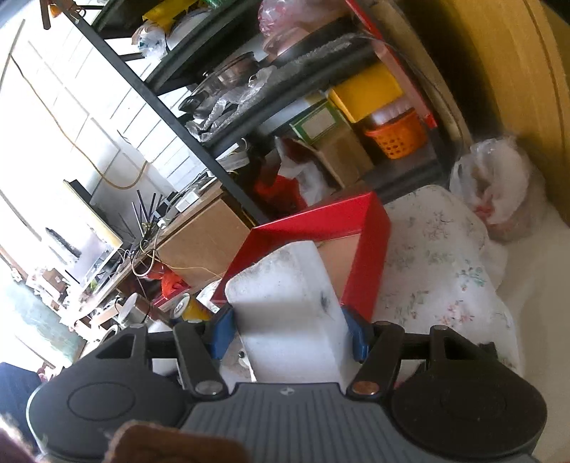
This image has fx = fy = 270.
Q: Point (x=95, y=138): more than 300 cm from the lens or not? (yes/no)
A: no
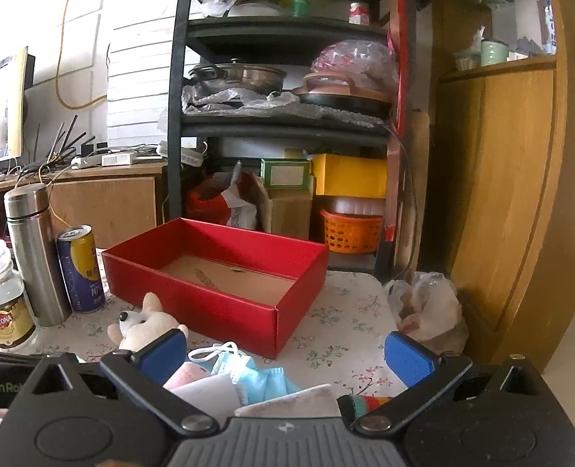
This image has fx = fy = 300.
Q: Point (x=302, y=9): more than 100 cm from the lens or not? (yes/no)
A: no
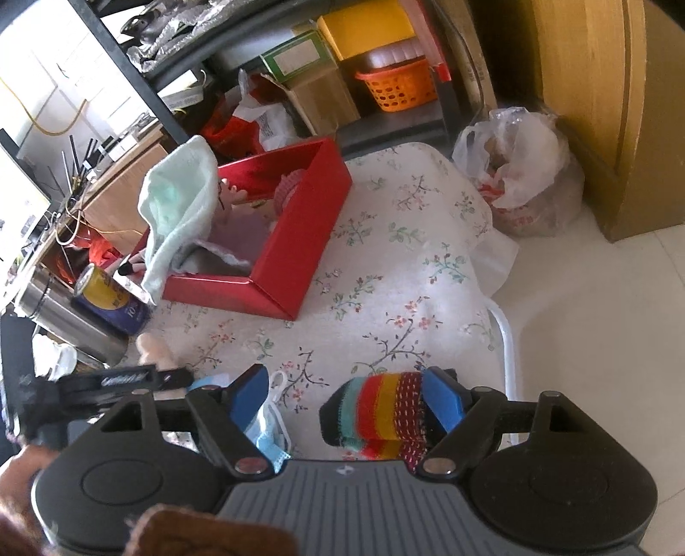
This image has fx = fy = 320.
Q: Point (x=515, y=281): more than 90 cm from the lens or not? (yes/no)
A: no
